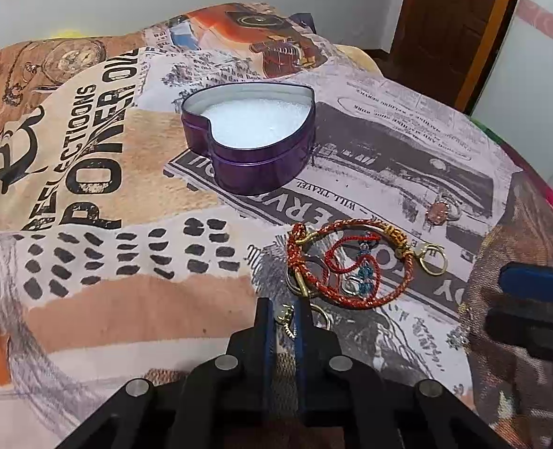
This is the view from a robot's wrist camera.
Which one is more in the foreground, the spot at (499, 321) or the spot at (428, 98)?
A) the spot at (428, 98)
B) the spot at (499, 321)
-> B
Which one is more in the foreground, the spot at (277, 423) or the spot at (337, 87)?
A) the spot at (337, 87)
B) the spot at (277, 423)
-> B
Which one is more in the foreground, the spot at (223, 18) or the spot at (140, 59)?
A) the spot at (140, 59)
B) the spot at (223, 18)
-> A
please estimate depth for the spot at (37, 239)
A) 8.1 inches
B) 1.5 inches
C) 2.6 inches
D) 4.6 inches
-> D
How far are the spot at (140, 59) and the spot at (277, 423) from each other?
A) 10.3 inches
B) 14.6 inches
-> B
Not the pixel distance, the real one: how far is the spot at (337, 87) from the spot at (37, 239)?
A) 11.4 inches
B) 18.8 inches
-> A
